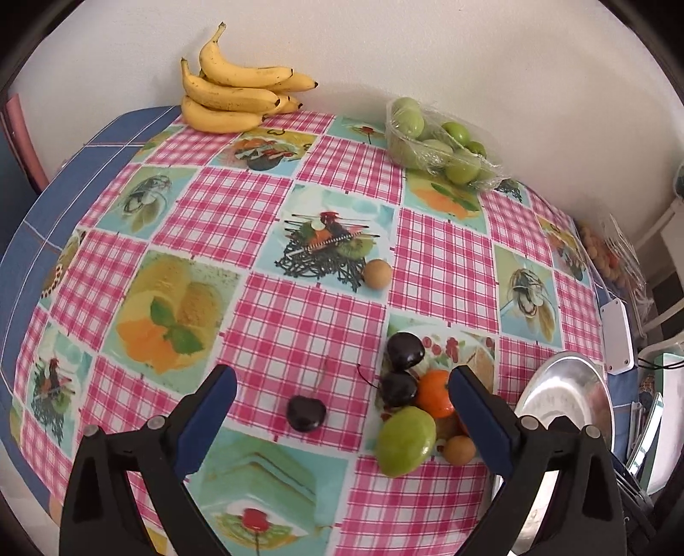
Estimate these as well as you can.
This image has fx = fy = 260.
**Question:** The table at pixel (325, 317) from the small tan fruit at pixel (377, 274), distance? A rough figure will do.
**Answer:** Approx. 6 cm.

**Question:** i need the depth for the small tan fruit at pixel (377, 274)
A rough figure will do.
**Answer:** Approx. 22 cm.

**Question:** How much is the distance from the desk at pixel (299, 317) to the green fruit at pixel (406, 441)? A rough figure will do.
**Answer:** Approx. 13 cm.

